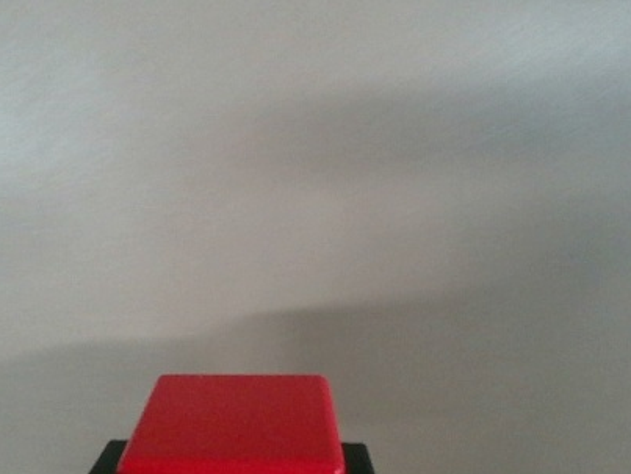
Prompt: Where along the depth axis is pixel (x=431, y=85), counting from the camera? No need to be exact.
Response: Roughly 9 inches.

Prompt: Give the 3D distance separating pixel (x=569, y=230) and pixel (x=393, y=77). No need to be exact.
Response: I get 4 inches.

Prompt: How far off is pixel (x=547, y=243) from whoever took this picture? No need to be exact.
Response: Close to 10 inches.

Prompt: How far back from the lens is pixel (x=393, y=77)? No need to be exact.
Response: Somewhere near 9 inches.

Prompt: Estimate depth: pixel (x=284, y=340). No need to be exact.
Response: Depth: 10 inches.

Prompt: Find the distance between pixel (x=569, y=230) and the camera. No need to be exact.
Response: 10 inches, roughly.

